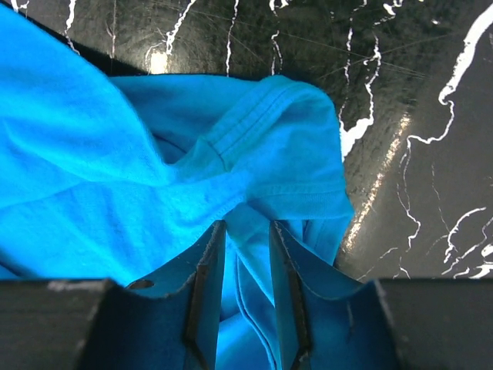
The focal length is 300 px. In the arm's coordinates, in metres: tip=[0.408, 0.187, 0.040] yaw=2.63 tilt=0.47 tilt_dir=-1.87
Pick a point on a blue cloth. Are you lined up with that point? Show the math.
Blue cloth: at (120, 167)
Where the gripper would land: (248, 217)
Error right in the image ≈ -0.057 m
Error up in the image ≈ 0.031 m
Image right, in the arm's axes = (cos(yaw), sin(yaw)) = (cos(2.63), sin(2.63)) = (-0.872, 0.490)
Image up, in the arm's axes = (-sin(yaw), cos(yaw)) = (-0.490, -0.872)
Move = error right · image right + error up · image up = -0.057 · (-0.872, 0.490) + 0.031 · (-0.490, -0.872) = (0.035, -0.055) m
Goal = tip + move = (0.408, 0.187) + (0.035, -0.055) = (0.443, 0.132) m
Length of the move = √(0.035² + (-0.055)²) = 0.065 m
Lined up (within 0.02 m)? 0.065 ≥ 0.02, so no
